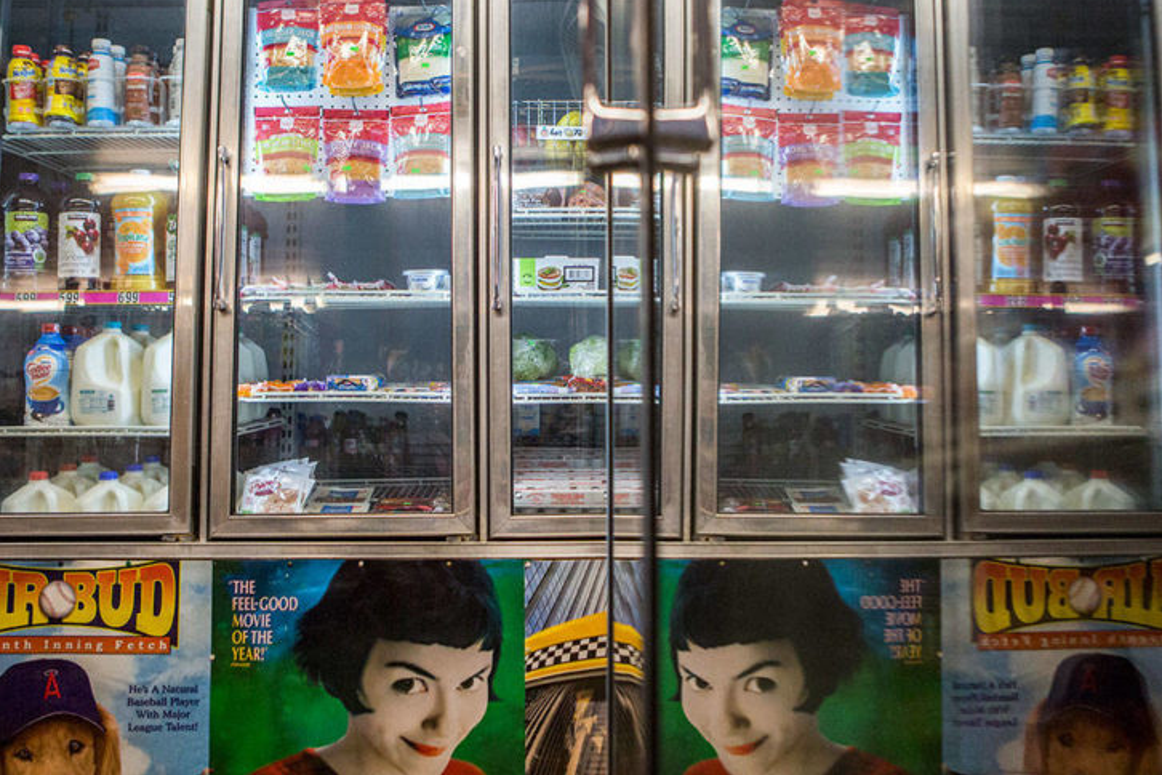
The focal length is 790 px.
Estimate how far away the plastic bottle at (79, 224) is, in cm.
204.5
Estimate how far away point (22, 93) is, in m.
1.998
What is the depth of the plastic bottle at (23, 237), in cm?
200.2
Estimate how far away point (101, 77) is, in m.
2.041
